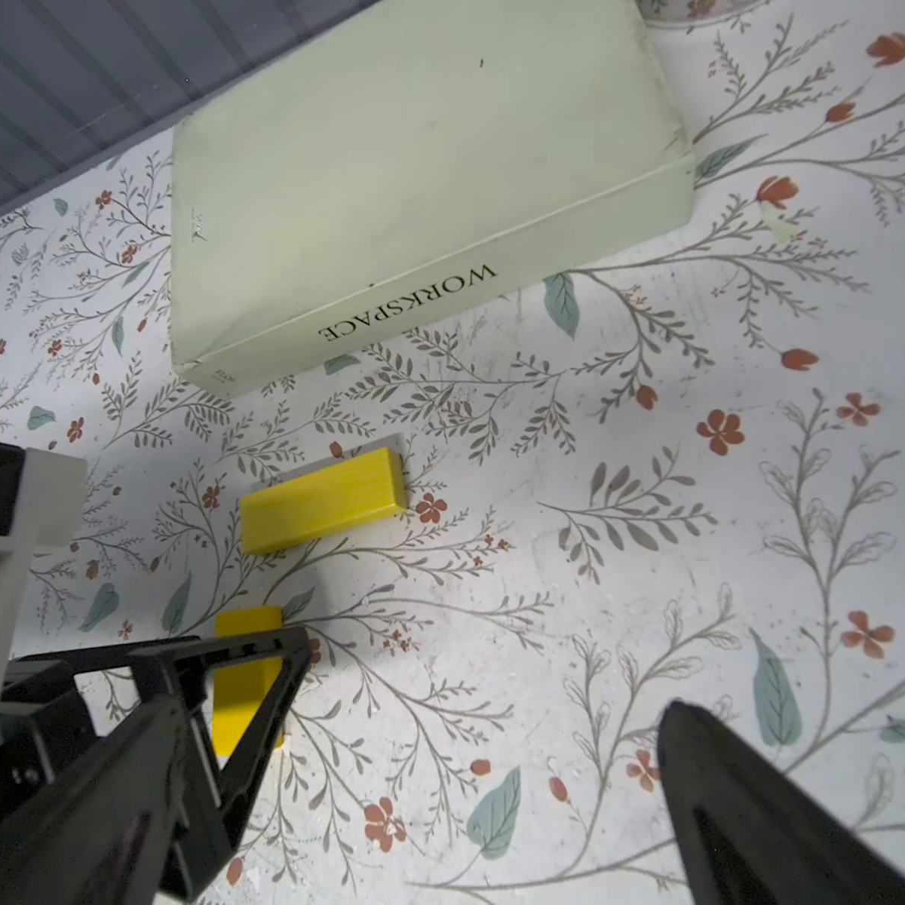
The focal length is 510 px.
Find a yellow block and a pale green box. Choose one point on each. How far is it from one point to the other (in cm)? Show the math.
Yellow block: at (351, 495), depth ~ 24.8 cm
Pale green box: at (461, 145), depth ~ 24.5 cm
Offset in the image plane ~ 16.6 cm
Depth offset = 24.8 - 24.5 = 0.3 cm
Straight-line distance = sqrt(offset in the image plane**2 + depth offset**2) = sqrt(16.6**2 + 0.3**2) = 16.6 cm
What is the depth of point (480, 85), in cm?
25.0
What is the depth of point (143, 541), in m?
0.311
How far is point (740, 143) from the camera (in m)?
0.236
